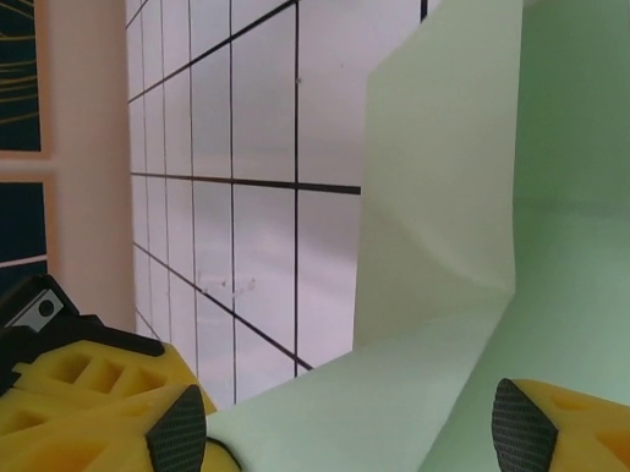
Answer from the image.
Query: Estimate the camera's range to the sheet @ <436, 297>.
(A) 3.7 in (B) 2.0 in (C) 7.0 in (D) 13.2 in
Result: C
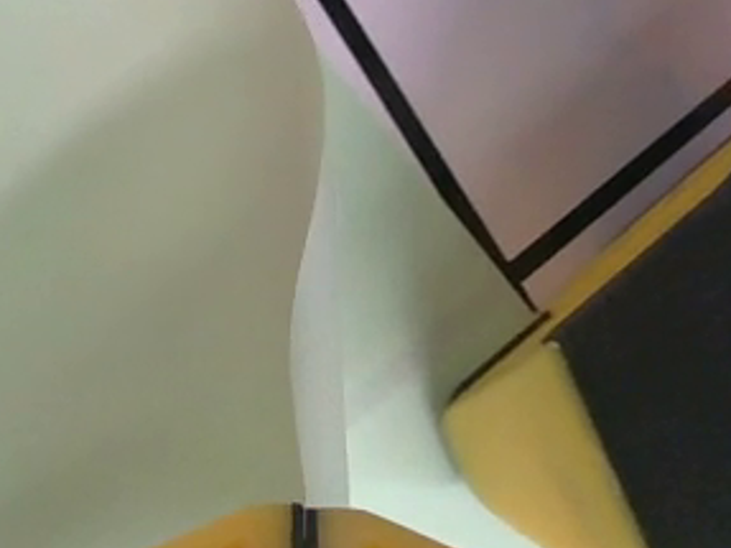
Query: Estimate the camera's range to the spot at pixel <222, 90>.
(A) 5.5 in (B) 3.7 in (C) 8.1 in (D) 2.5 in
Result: A
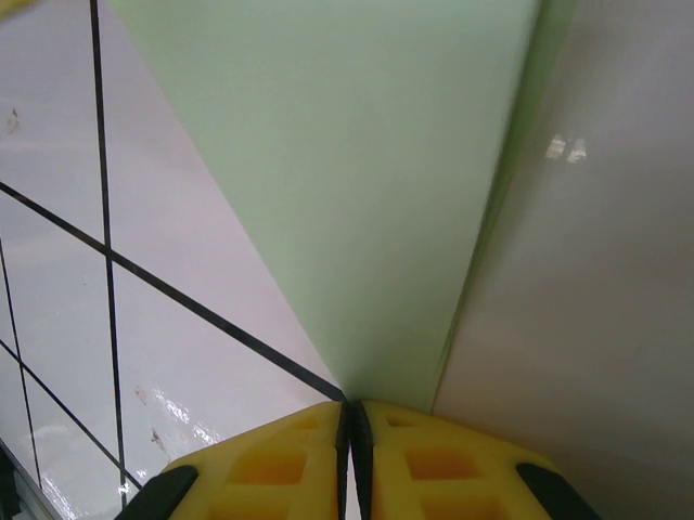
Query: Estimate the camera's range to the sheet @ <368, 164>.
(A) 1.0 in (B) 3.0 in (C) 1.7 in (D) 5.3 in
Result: B
